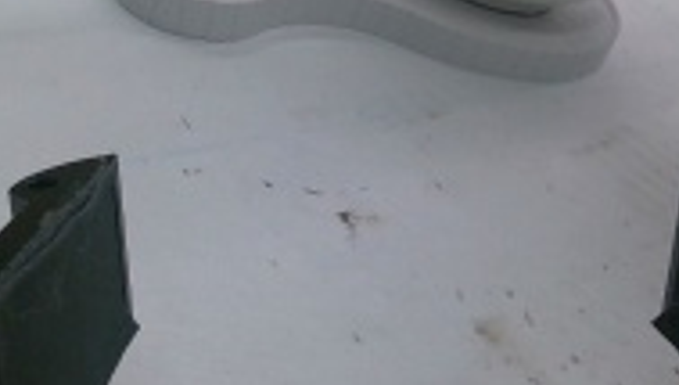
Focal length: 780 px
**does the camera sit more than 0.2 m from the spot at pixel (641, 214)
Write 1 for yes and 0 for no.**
1

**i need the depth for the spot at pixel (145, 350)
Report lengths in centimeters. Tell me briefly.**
The z-distance from the camera to the spot at pixel (145, 350) is 17.4 cm.

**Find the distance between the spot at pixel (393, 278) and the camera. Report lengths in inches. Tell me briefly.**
The distance from the camera to the spot at pixel (393, 278) is 8.5 in.

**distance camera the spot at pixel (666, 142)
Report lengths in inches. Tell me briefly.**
The camera sees the spot at pixel (666, 142) at a depth of 13.0 in.

